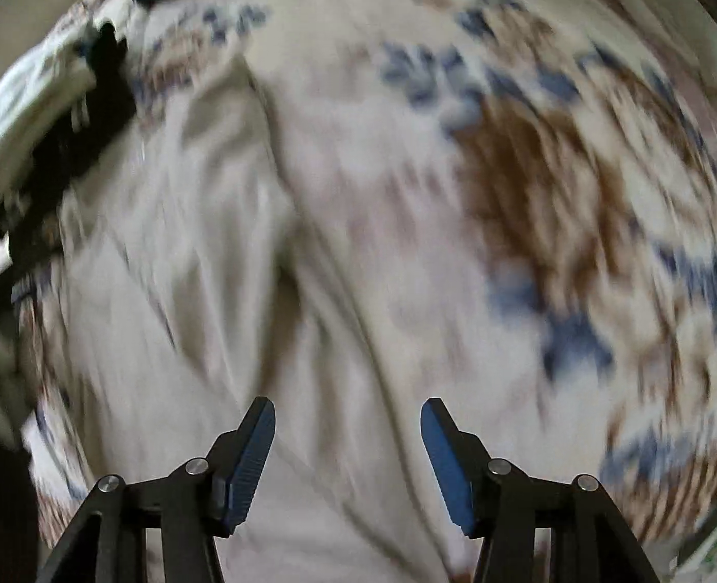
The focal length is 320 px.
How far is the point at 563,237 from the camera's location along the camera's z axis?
8.04 inches

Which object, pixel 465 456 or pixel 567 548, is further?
pixel 465 456

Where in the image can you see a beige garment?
(257, 303)

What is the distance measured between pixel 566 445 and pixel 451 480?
191 millimetres

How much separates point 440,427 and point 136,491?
0.301 feet

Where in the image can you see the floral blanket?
(555, 205)

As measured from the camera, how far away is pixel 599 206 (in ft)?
0.651

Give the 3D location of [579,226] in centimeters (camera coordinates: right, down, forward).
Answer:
(17.5, -5.5, 20.2)

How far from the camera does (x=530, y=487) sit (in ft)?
0.192

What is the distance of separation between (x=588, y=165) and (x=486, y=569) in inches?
11.43

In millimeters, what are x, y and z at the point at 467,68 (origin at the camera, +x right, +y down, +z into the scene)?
(102, -209, 226)

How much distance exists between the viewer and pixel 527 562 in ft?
0.123

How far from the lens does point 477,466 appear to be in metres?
0.069

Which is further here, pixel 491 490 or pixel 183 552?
pixel 491 490

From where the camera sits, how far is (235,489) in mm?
63

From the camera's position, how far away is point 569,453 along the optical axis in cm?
18.5

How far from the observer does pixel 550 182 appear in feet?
0.687
